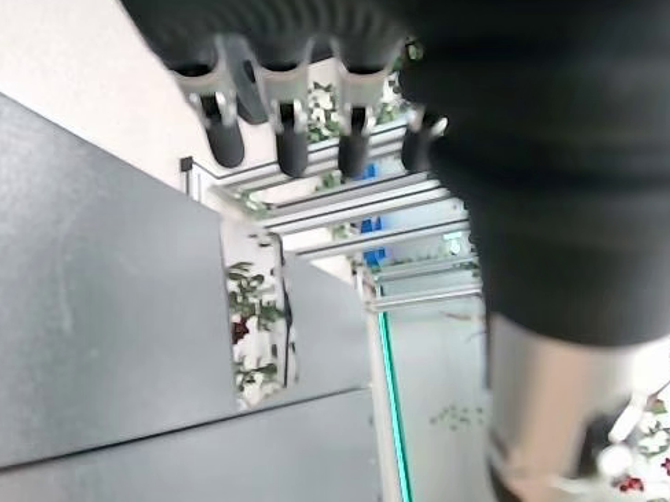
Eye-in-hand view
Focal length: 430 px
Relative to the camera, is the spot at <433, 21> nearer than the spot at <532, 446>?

yep

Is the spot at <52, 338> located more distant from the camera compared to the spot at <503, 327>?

yep

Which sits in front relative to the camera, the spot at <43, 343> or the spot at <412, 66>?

Between the spot at <43, 343> and the spot at <412, 66>, the one closer to the camera is the spot at <412, 66>.

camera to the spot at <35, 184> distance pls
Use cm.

From the viewpoint of this photo, the spot at <35, 184> is 17.5 centimetres away.

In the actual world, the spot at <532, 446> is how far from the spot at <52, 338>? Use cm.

The actual distance between the spot at <532, 446> and the spot at <52, 338> is close to 16.9 centimetres.

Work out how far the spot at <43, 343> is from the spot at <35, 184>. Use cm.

The real-world distance between the spot at <43, 343> and the spot at <35, 184> is approximately 6.2 centimetres.

